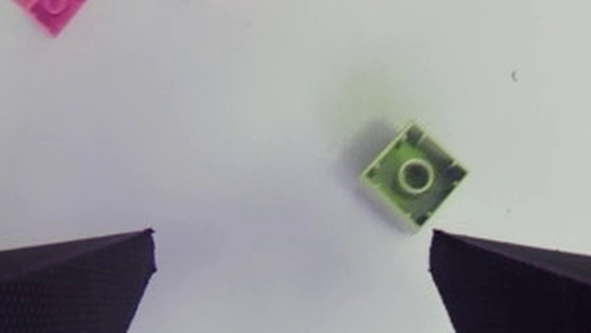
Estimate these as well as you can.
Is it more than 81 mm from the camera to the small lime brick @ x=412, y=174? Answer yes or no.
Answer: yes
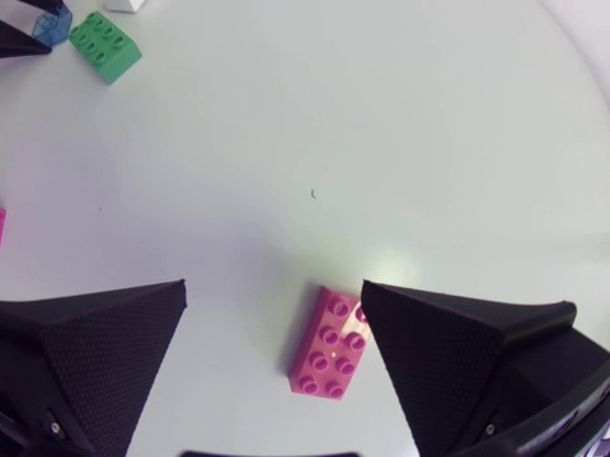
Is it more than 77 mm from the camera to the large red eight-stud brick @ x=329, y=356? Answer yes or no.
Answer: yes
